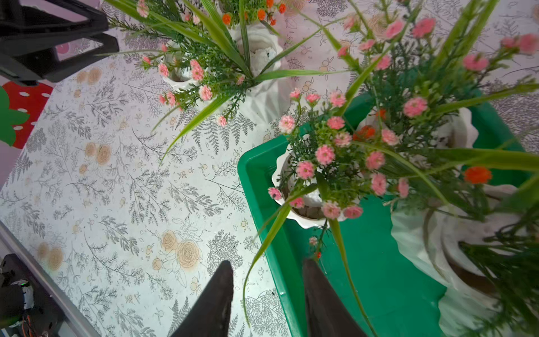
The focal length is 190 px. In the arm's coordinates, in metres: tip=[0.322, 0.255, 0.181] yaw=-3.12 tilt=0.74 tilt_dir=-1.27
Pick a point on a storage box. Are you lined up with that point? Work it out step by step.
Storage box: pixel (379, 262)
Where the gripper would land if lowered vertically: (297, 238)
Error right in the image ~ 0.097 m
Error up in the image ~ -0.022 m
Image right, in the arm's axes = (cos(yaw), sin(yaw)) = (cos(-3.12), sin(-3.12)) = (-1.000, -0.022)
Image up, in the arm's axes = (-sin(yaw), cos(yaw)) = (0.022, -1.000)
Move = error right * image right + error up * image up = 0.097 * (-1.000, -0.022) + (-0.022) * (0.022, -1.000) = (-0.097, 0.020) m
New position = tip + move = (0.322, 0.255) + (-0.097, 0.020) = (0.225, 0.275) m
Distance to move = sqrt((-0.097)**2 + 0.020**2) = 0.099 m
Lined up (within 0.02 m)? 0.099 >= 0.02, so no
